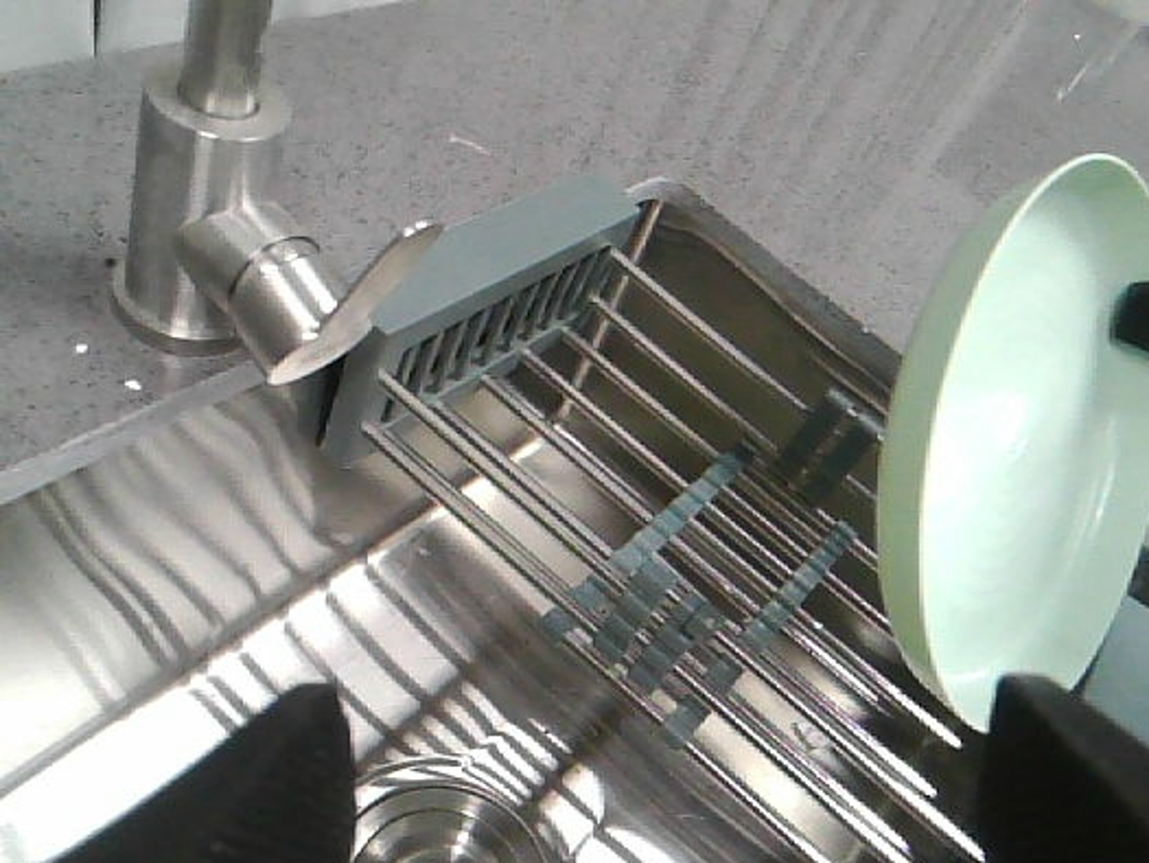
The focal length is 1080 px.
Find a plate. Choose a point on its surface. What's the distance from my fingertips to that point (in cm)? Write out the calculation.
Where the fingertips would meet: pixel (671, 747), depth ~ 12.0 cm
Plate: pixel (1023, 450), depth ~ 38.6 cm
Forward = object depth - fingertip depth = 38.6 - 12.0 = 26.6 cm
Right of the fingertips ~ 12.6 cm
Down from the fingertips ~ -4.0 cm
Distance = sqrt(forward**2 + right**2 + down**2) = sqrt(26.6**2 + 12.6**2 + (-4.0)**2) = 29.7 cm
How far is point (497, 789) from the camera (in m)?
0.560
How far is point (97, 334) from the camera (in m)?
0.388
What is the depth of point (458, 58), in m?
0.614
